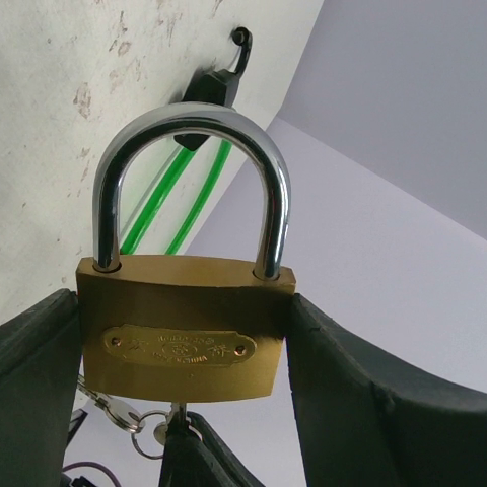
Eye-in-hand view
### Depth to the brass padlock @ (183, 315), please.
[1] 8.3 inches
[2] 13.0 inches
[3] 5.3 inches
3

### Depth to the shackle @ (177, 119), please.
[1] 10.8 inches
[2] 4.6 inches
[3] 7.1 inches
2

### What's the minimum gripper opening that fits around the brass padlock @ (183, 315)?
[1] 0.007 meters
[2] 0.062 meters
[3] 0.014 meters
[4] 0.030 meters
2

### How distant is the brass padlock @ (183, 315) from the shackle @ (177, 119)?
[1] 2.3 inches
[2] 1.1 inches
1

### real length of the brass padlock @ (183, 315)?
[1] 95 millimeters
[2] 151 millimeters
1

